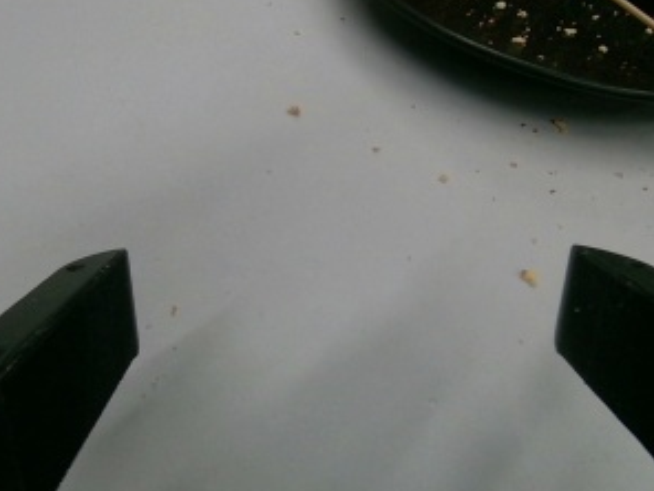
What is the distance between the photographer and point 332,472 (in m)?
0.105

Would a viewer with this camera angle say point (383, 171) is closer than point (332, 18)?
Yes

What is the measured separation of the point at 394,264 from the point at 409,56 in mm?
100

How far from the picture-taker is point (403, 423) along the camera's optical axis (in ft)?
0.371

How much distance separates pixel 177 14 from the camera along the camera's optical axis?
0.636 ft

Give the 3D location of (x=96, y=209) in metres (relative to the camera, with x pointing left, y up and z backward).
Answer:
(0.068, 0.011, -0.136)

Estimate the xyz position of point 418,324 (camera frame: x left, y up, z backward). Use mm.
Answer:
(-24, -21, -128)

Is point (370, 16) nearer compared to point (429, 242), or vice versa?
point (429, 242)

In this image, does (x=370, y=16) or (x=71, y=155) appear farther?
(x=370, y=16)

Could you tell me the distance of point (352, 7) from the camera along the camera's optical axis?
0.210 m

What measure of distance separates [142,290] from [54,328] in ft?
0.197

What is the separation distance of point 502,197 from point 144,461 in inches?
4.97

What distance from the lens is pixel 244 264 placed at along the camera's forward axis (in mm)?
132

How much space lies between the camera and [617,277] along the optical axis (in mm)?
81

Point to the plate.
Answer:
[491, 32]

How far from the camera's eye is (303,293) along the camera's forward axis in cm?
12.9

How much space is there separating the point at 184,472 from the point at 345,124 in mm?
118

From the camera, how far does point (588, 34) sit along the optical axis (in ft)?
0.656
